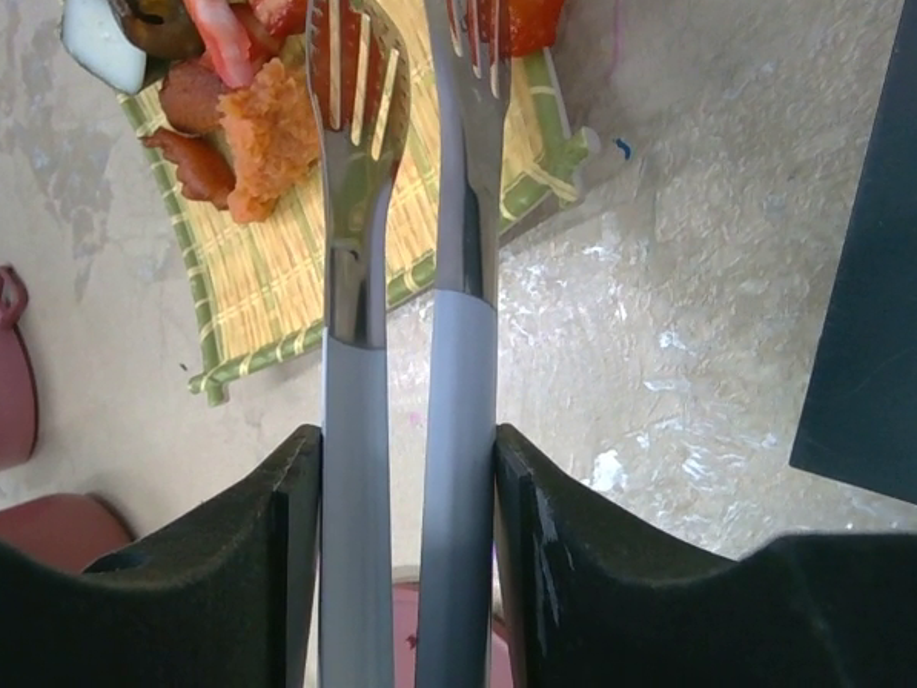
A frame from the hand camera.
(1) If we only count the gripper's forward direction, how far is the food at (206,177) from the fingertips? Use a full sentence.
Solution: The remaining forward travel before the fingers are even with the food at (206,177) is 174 mm.
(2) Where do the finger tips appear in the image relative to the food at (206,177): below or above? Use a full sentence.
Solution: The finger tips appear below the food at (206,177) in the image.
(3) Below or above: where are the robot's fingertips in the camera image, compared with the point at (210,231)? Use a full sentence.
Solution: In the camera image, the robot's fingertips are below the point at (210,231).
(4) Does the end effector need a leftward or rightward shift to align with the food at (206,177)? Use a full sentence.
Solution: Aligning the TCP with the food at (206,177) requires a shift to the left.
